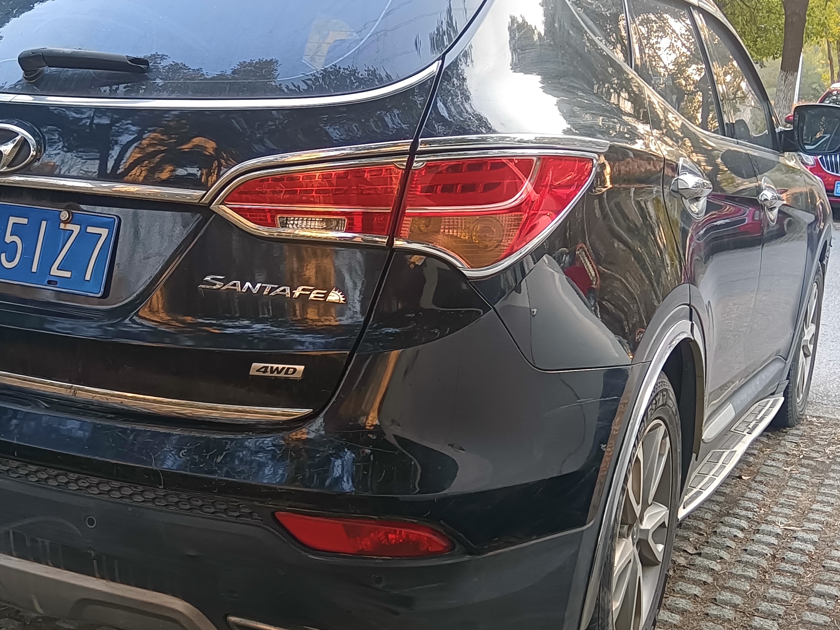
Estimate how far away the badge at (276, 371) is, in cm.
176.8
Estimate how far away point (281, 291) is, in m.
1.772
